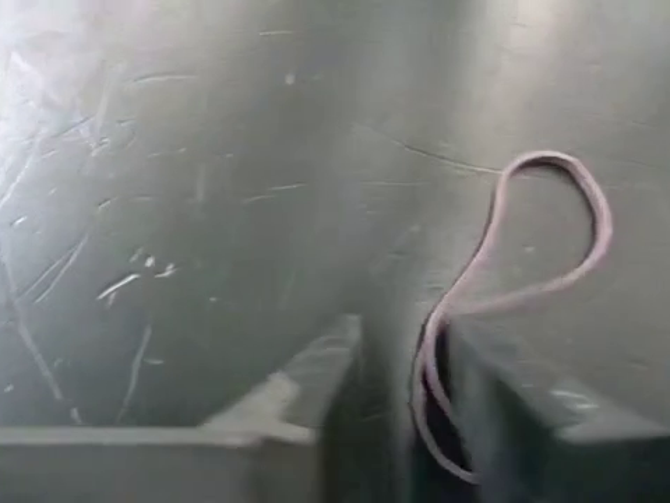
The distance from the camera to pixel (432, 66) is 4.4 inches.
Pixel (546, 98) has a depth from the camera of 4.3 inches.
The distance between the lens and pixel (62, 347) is 3.7 inches.
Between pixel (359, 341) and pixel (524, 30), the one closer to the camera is pixel (359, 341).
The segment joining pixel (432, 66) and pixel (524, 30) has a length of 1.1 inches.
